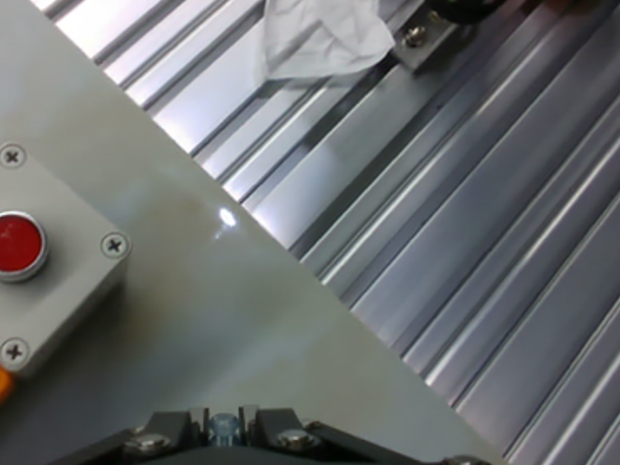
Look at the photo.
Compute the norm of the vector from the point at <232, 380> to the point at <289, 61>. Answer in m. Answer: 0.191 meters
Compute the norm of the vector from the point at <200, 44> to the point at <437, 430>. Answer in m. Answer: 0.258 meters
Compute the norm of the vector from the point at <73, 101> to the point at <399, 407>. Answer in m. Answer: 0.247 meters
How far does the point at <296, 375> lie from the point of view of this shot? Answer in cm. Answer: 41.1 centimeters
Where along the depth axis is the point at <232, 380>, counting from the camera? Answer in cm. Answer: 40.1 centimeters
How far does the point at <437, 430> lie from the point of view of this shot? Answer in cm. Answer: 42.5 centimeters
